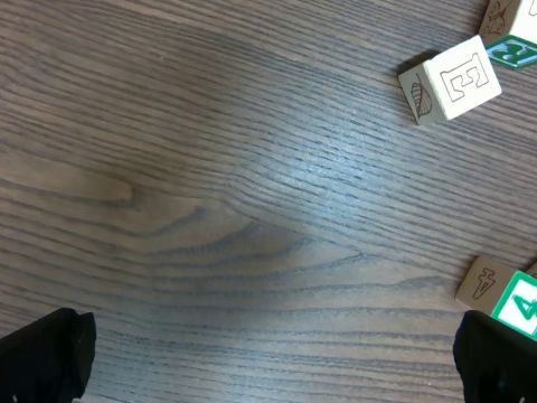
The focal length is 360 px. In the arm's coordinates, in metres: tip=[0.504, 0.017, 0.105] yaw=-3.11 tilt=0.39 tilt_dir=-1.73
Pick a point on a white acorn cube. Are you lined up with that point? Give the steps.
White acorn cube: at (450, 84)
Where the gripper would land: (244, 249)
Gap right in the picture ≈ 0.097 m
Gap up in the picture ≈ 0.085 m
Picture right, in the arm's axes = (cos(yaw), sin(yaw)) = (cos(-3.11), sin(-3.11)) = (-1.000, -0.032)
Picture up, in the arm's axes = (-sin(yaw), cos(yaw)) = (0.032, -1.000)
Move = gap right * picture right + gap up * picture up = 0.097 * (-1.000, -0.032) + 0.085 * (0.032, -1.000) = (-0.094, -0.088) m
Goal = tip + move = (0.504, 0.017) + (-0.094, -0.088) = (0.410, -0.071) m
Distance to move = sqrt((-0.094)^2 + (-0.088)^2) = 0.129 m
Lined up (within 0.02 m)? 0.129 >= 0.02, so no
